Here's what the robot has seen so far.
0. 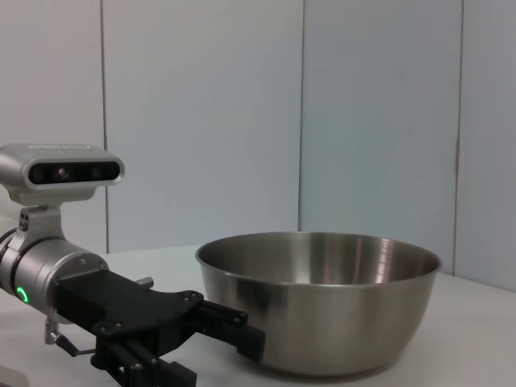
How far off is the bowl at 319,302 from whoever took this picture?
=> about 355 millimetres
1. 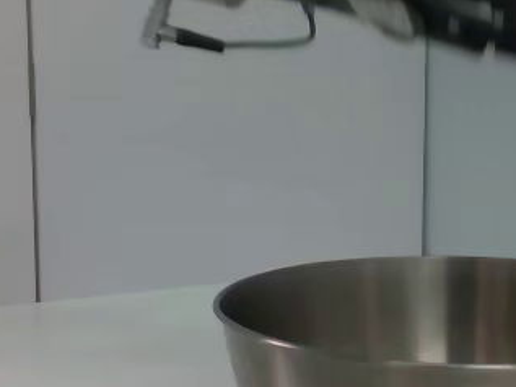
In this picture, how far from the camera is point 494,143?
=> about 897 millimetres
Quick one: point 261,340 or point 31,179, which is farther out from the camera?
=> point 31,179
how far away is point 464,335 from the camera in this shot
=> about 530 millimetres
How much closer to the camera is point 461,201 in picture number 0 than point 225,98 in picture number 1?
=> 215 millimetres
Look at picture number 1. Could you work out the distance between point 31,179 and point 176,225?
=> about 133 millimetres
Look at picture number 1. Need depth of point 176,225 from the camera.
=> about 903 millimetres
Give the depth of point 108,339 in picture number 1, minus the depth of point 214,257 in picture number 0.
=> 262 millimetres
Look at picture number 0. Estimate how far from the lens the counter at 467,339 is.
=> about 476 millimetres
